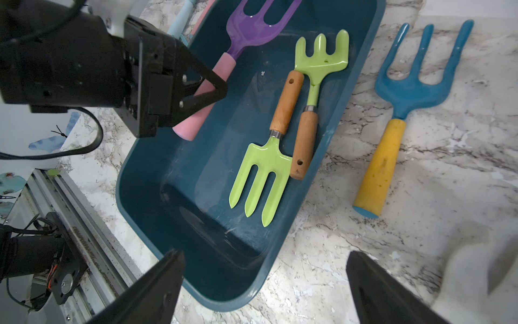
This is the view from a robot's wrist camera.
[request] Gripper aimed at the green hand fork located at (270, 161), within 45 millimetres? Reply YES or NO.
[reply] YES
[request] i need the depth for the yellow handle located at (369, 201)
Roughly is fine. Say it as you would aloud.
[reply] one hundred seventy-seven millimetres
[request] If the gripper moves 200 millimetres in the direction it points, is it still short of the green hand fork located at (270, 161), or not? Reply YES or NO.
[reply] NO
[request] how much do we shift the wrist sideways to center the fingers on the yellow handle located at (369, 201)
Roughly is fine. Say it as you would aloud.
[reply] right by one hundred six millimetres
